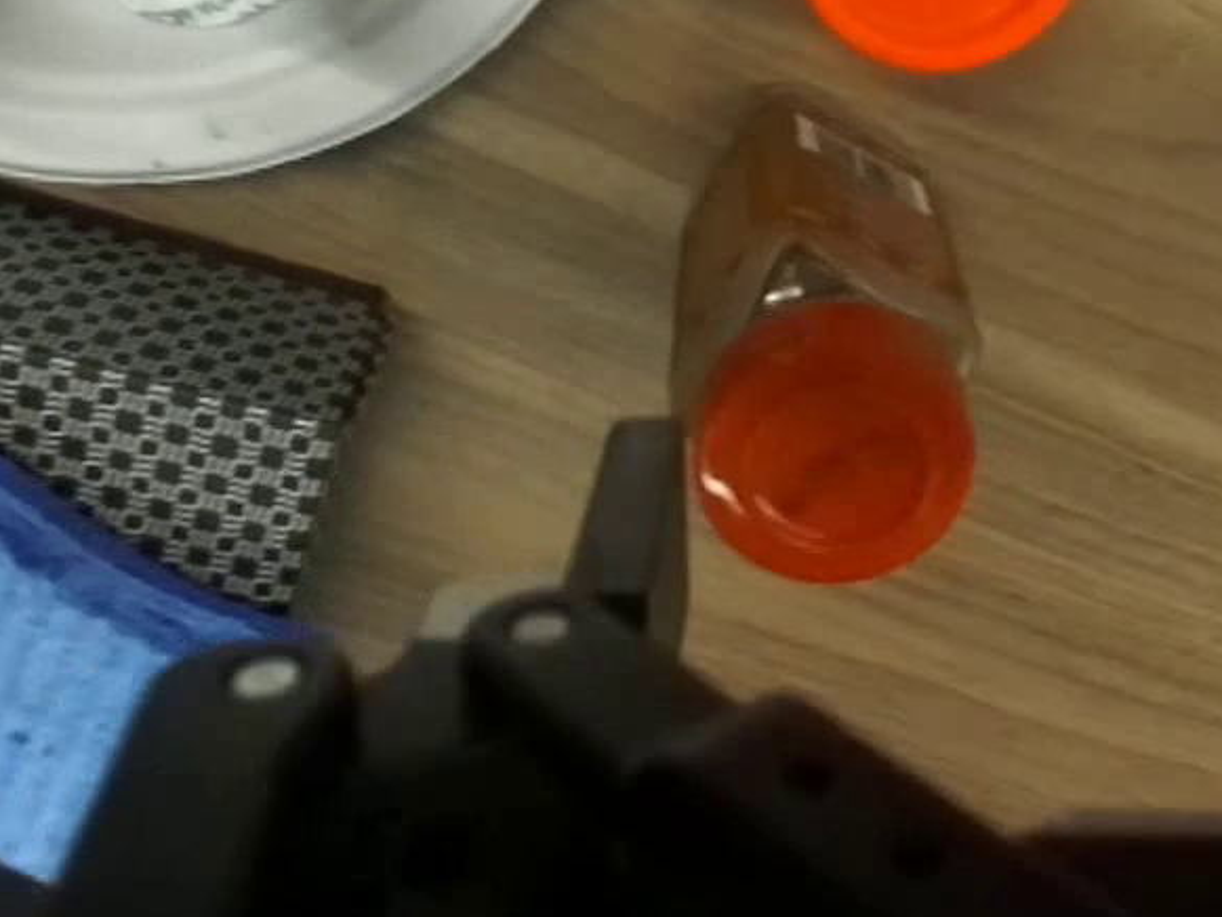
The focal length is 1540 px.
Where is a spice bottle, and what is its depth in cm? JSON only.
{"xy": [829, 339], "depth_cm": 22.9}
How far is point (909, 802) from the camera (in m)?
0.089
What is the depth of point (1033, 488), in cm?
37.1
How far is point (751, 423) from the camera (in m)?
0.228
